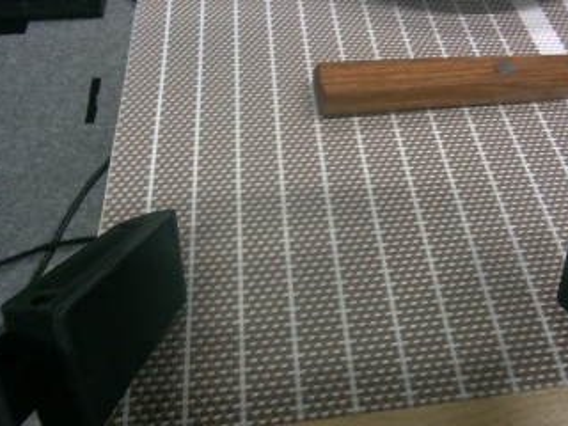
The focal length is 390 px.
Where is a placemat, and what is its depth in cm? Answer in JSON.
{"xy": [375, 226], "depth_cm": 11.0}
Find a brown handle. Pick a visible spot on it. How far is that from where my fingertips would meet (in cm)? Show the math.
Where the fingertips would meet: pixel (368, 238), depth ≈ 11.4 cm
Brown handle: pixel (391, 84), depth ≈ 11.9 cm
Ahead = object depth − fingertip depth = 11.9 − 11.4 = 0.5 cm
Right of the fingertips ≈ 0.8 cm
Down from the fingertips ≈ -4.8 cm
Straight-line distance = √(ahead² + right² + down²) = √(0.5² + 0.8² + (-4.8)²) = 4.9 cm
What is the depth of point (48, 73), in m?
0.95
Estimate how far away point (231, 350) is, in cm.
9.3
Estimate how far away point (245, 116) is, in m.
0.13
